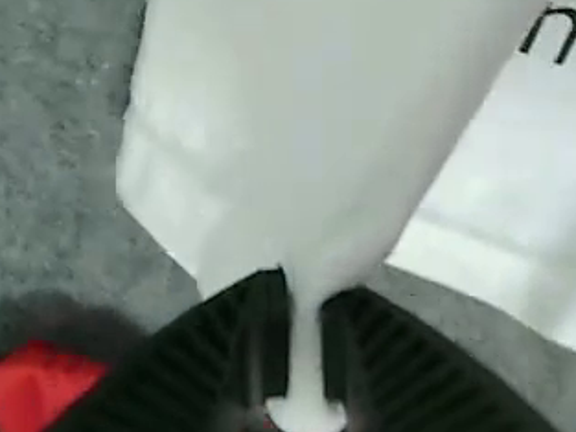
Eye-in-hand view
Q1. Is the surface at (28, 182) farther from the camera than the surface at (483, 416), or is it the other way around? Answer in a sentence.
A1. The surface at (28, 182) is the farther one.

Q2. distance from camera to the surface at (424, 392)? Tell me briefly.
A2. 10.4 cm from the camera.

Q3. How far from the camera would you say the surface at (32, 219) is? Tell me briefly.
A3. Roughly 23.2 cm.

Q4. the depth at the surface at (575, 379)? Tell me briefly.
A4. 22.2 cm from the camera.

